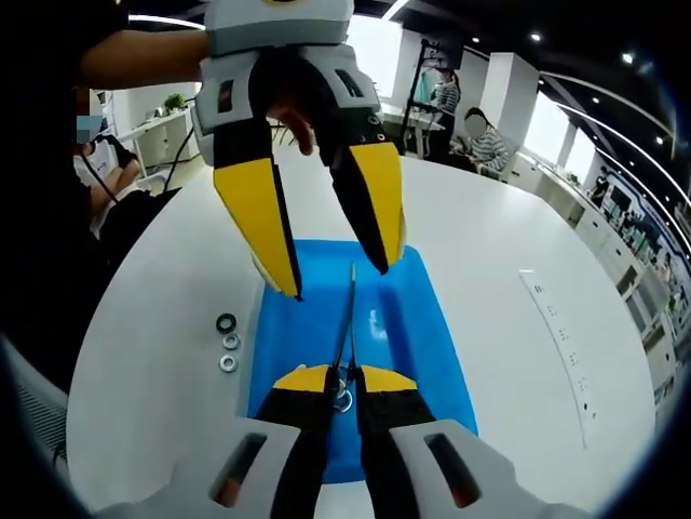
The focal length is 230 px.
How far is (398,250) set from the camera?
8.3cm

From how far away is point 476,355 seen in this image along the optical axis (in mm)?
180

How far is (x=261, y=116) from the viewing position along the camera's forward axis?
0.071m

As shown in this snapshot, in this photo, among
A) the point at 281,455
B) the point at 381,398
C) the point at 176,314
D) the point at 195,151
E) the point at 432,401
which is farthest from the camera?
the point at 195,151

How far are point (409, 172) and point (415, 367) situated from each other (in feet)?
1.483

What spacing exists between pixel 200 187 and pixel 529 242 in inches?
25.81

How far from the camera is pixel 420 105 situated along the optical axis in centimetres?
132.7

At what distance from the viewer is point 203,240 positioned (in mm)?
245

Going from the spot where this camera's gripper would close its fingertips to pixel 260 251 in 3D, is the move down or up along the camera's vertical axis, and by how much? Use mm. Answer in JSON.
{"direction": "up", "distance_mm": 66}

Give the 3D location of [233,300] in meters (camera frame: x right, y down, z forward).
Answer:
(-0.105, 0.033, 0.193)

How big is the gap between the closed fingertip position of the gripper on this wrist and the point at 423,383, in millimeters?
63

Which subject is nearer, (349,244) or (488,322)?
(349,244)

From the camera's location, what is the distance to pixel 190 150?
2318 mm

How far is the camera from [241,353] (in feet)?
0.521

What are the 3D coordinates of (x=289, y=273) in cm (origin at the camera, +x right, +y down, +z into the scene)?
(-1.9, 0.3, 7.4)

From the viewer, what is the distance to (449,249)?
293 mm

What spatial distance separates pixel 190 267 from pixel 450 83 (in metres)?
2.145

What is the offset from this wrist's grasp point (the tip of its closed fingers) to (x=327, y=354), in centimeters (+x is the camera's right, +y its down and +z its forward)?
(-1.9, 0.8, 4.3)

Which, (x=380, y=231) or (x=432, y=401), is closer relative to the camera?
(x=380, y=231)

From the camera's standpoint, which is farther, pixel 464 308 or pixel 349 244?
pixel 464 308

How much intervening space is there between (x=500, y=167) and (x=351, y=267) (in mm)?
2126

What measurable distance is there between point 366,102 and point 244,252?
210 millimetres

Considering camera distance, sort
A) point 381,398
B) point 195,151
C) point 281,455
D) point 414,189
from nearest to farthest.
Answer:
point 281,455
point 381,398
point 414,189
point 195,151

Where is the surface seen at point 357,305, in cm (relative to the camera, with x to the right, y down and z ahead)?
(1.0, 3.7, 20.6)

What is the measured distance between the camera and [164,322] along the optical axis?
6.27 inches

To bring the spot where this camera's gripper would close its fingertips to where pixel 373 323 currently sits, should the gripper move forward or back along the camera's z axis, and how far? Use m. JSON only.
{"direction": "forward", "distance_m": 0.069}

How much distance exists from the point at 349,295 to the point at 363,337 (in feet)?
0.146
